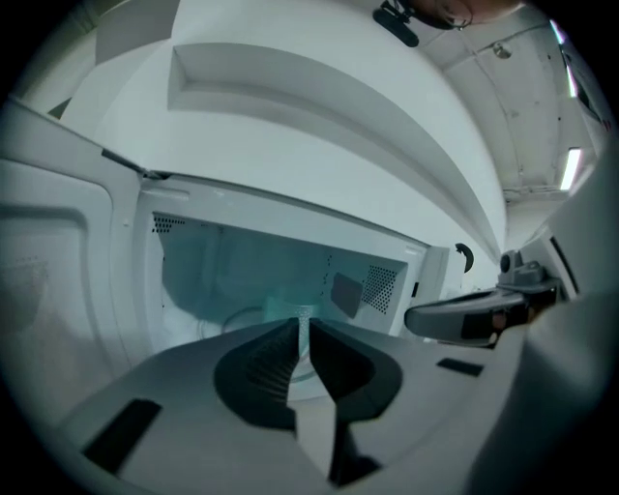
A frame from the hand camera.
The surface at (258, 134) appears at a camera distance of 349 mm.
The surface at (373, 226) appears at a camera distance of 144 mm.
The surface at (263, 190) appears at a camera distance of 108 mm.
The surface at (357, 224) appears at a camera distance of 138 mm.
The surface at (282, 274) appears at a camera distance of 370 mm.
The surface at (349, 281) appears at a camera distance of 278 mm.
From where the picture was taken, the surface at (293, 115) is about 373 mm away.
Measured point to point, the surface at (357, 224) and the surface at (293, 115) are 477 mm apart.
